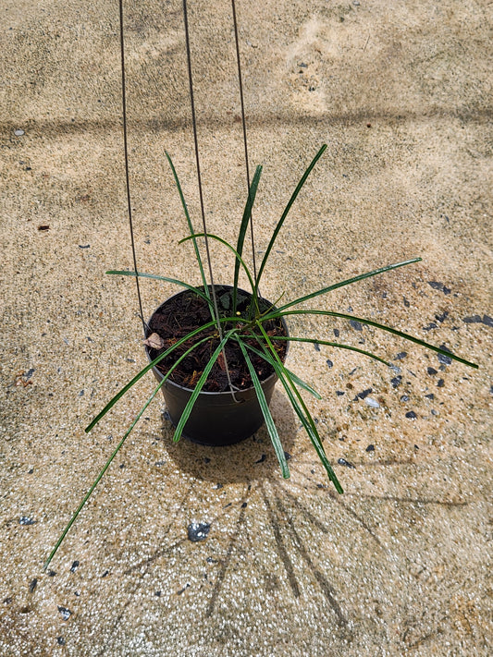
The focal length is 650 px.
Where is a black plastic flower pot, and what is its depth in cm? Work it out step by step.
Pixel: (214, 406)
Opposite edges: (167, 300), (236, 441)
Apparent size = sqrt((236 - 167)^2 + (441 - 300)^2) = 157 px
True size ≈ 14.0 cm
Depth = focal length * true size / apparent size = 650 * 14.0 / 157 = 58.0 cm
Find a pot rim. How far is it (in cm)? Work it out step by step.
Pixel: (209, 392)
Opposite edges: (146, 331), (274, 371)
Apparent size = sqrt((274 - 146)^2 + (371 - 331)^2) = 134 px
True size ≈ 11.1 cm
Depth = focal length * true size / apparent size = 650 * 11.1 / 134 = 53.8 cm
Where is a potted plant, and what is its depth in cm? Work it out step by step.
Pixel: (233, 348)
Opposite edges: (44, 566), (326, 145)
Apparent size = sqrt((326 - 44)^2 + (566 - 145)^2) = 507 px
True size ≈ 44.8 cm
Depth = focal length * true size / apparent size = 650 * 44.8 / 507 = 57.4 cm
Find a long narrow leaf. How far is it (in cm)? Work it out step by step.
Pixel: (388, 330)
Opposite edges: (273, 313), (478, 367)
Apparent size = sqrt((478 - 273)^2 + (367 - 313)^2) = 212 px
True size ≈ 15.7 cm
Depth = focal length * true size / apparent size = 650 * 15.7 / 212 = 48.1 cm
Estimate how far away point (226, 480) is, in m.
0.609
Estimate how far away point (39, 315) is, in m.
0.731
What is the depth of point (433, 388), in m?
0.688
